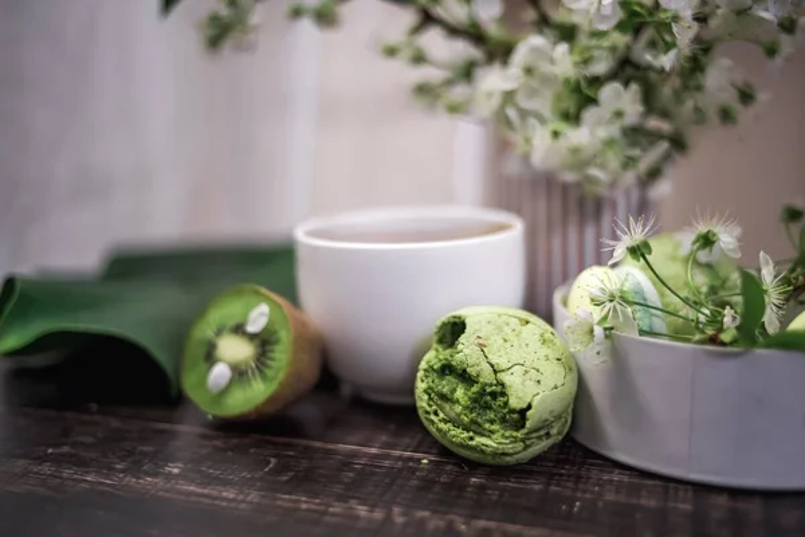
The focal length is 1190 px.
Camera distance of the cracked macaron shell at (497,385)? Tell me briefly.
In this image, the depth of the cracked macaron shell at (497,385) is roughly 37.4 centimetres.
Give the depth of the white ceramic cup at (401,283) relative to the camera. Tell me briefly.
The white ceramic cup at (401,283) sits 41.0 centimetres from the camera.
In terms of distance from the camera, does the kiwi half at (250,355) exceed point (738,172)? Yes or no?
No
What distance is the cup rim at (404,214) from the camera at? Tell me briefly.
Looking through the camera, the cup rim at (404,214) is about 47.9 centimetres away.
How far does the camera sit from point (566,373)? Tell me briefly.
From where the picture was taken, point (566,373) is about 37.9 centimetres away.
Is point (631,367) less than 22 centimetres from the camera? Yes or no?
No
